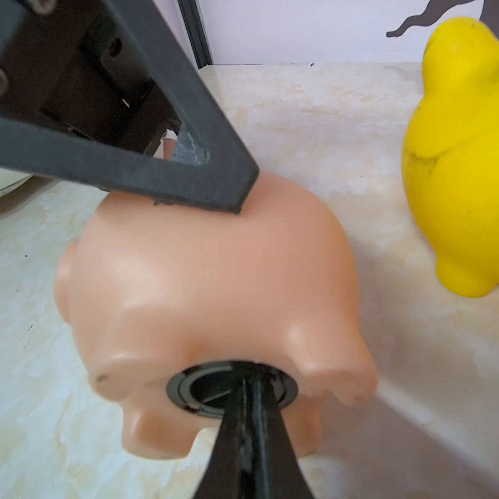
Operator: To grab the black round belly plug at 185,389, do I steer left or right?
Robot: left
